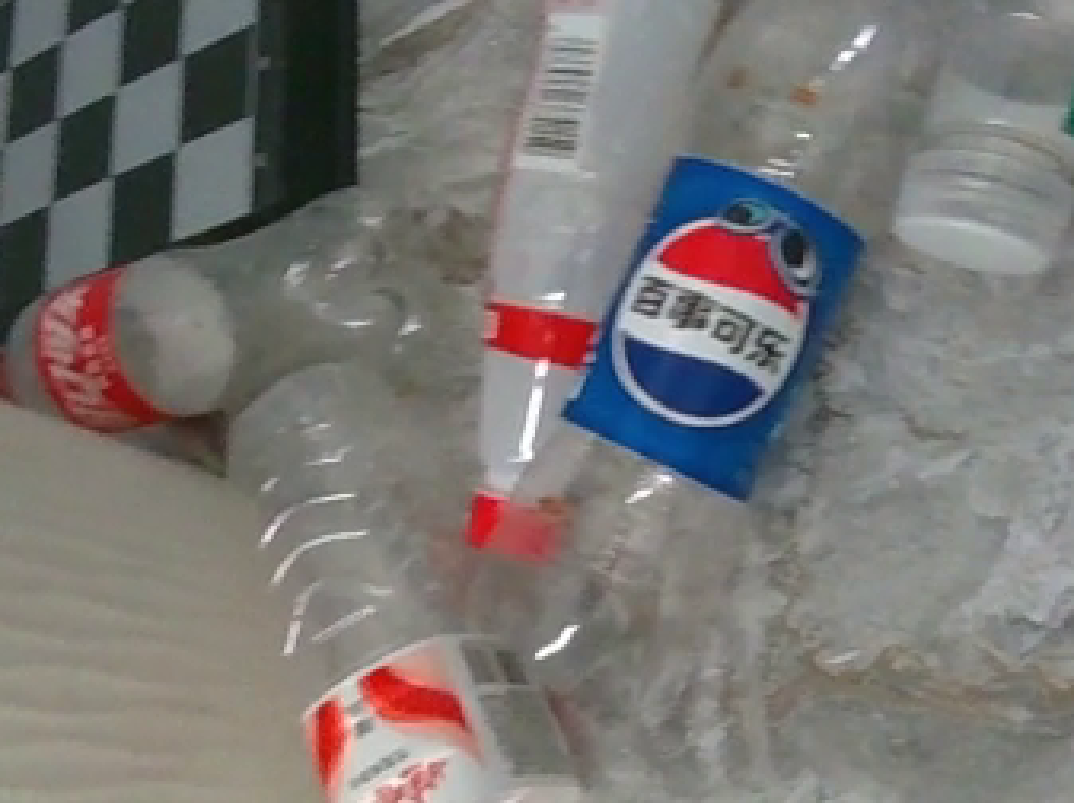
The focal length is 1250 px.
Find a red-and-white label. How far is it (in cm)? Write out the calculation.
Position in the image: (444, 724)
Endpoints: (322, 782), (540, 693)
Size in pixels = √((540 - 322)² + (782 - 693)²) = 235 px
True size ≈ 6.7 cm
Depth = focal length × true size / size in pixels = 1250 × 6.7 / 235 = 35.6 cm
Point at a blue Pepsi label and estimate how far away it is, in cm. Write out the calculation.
Position in the image: (721, 317)
Endpoints: (656, 460), (778, 186)
Size in pixels = √((778 - 656)² + (460 - 186)²) = 300 px
True size ≈ 7.6 cm
Depth = focal length × true size / size in pixels = 1250 × 7.6 / 300 = 31.7 cm
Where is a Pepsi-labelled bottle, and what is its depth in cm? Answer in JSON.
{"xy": [616, 540], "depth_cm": 38.5}
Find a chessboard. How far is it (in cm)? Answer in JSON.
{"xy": [135, 94], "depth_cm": 50.9}
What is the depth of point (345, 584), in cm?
36.9
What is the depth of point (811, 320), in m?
0.323
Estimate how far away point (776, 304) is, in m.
0.317
